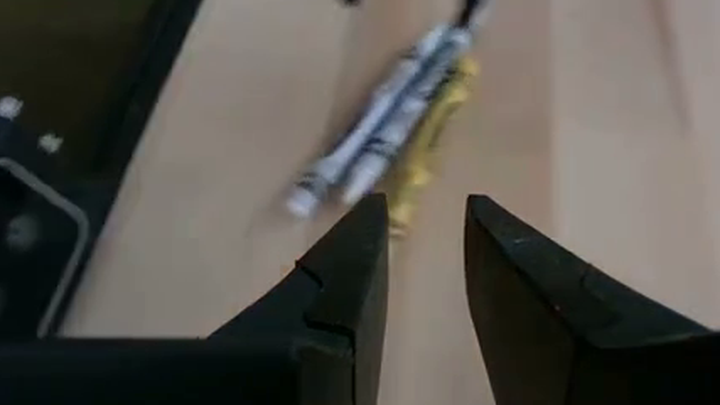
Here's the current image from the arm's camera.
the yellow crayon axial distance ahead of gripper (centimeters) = 6.4
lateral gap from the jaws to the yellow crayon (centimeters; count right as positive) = -0.3
